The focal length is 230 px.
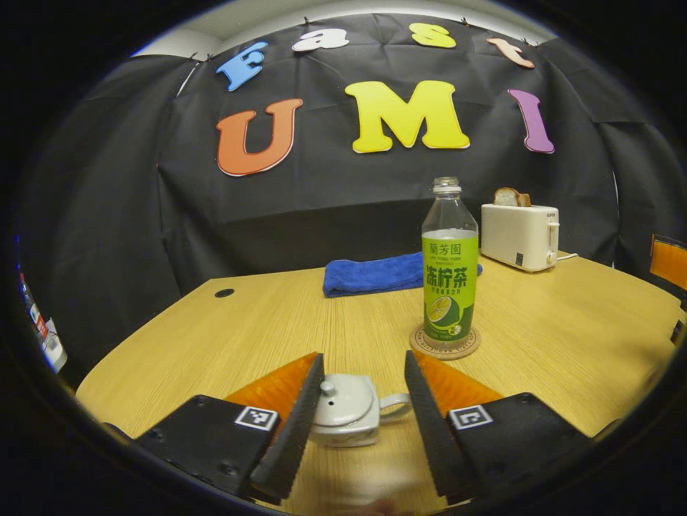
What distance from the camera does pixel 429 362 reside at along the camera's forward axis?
117 mm

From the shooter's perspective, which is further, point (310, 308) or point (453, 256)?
point (310, 308)

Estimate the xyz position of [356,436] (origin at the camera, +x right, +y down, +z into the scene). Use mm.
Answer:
(4, 119, 96)

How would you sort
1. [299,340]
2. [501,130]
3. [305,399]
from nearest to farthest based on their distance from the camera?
[305,399]
[299,340]
[501,130]

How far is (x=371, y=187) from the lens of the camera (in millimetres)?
576

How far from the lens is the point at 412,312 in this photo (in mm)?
328

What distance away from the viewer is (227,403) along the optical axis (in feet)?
0.223

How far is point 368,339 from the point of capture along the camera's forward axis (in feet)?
0.902

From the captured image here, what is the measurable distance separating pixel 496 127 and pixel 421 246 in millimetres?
507

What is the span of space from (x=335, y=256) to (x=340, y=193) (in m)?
0.193

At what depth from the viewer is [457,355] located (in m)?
0.203

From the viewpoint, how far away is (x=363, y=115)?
1.786ft

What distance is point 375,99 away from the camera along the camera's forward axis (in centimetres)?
52.8

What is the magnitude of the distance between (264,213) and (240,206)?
0.088 m

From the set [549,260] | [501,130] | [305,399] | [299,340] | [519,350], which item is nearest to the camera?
[305,399]

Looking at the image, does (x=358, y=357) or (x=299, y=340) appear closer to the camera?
(x=358, y=357)

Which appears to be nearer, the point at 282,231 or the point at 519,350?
the point at 519,350

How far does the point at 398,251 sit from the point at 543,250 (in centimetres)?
37.5

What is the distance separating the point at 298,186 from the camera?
601mm

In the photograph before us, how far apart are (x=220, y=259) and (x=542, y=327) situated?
2.741ft

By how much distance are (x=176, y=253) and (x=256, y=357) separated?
0.671 meters

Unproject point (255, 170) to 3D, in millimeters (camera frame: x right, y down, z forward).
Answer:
(-271, -297, 611)

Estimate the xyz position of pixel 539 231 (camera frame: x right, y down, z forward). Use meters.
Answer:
(0.390, -0.066, 0.332)
